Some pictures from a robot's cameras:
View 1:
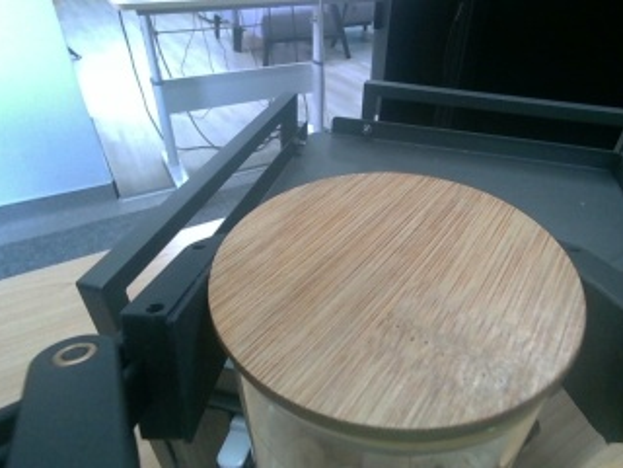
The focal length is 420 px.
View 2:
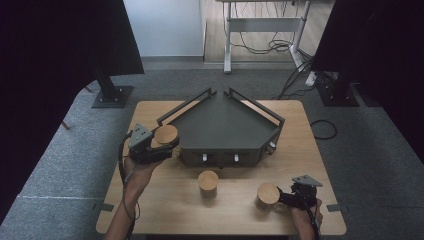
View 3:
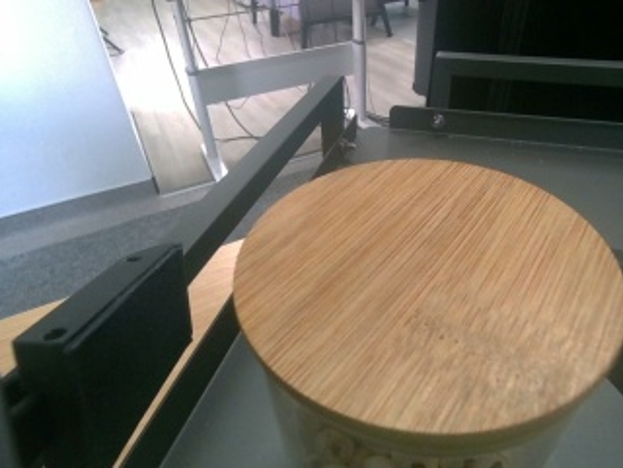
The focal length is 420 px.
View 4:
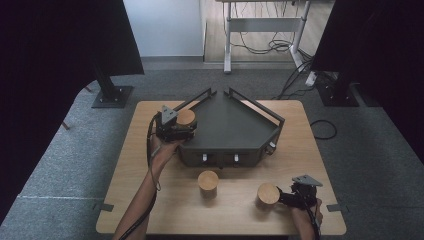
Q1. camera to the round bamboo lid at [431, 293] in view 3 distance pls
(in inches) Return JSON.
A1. {"answer_in": 2.6}

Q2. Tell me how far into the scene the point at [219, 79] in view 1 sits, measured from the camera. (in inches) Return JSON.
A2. {"answer_in": 72.3}

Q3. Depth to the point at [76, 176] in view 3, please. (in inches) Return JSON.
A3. {"answer_in": 64.0}

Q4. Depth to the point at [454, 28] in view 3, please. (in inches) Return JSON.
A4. {"answer_in": 48.2}

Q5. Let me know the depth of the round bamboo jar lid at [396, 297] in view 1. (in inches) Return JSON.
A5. {"answer_in": 2.6}

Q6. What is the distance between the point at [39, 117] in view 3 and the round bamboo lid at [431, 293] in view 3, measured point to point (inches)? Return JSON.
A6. {"answer_in": 68.5}

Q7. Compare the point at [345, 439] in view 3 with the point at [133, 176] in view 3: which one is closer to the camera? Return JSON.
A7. {"answer": "point at [345, 439] in view 3"}

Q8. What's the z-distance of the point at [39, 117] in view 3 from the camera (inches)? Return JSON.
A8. {"answer_in": 58.4}

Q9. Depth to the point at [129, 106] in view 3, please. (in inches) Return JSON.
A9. {"answer_in": 99.5}

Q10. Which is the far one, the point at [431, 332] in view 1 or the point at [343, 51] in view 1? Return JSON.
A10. {"answer": "point at [343, 51] in view 1"}

